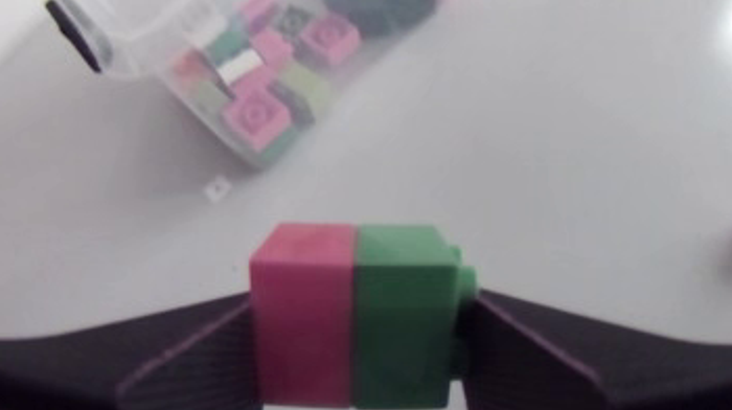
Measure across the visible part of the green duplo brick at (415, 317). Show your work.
Physical size ≈ 1.9 cm
Endpoints: (355, 316), (455, 319)
Size in the image = sqrt((455 - 355)^2 + (319 - 316)^2) = 100 px
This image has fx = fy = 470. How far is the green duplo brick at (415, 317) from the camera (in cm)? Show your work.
Depth = focal length * physical size / size in the image = 470 * 1.9 / 100 = 8.9 cm
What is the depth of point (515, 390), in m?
0.067
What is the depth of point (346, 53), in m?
0.318
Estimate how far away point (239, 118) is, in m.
0.269
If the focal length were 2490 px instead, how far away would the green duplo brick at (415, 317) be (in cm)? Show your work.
Depth = focal length * physical size / size in the image = 2490 * 1.9 / 100 = 47.3 cm
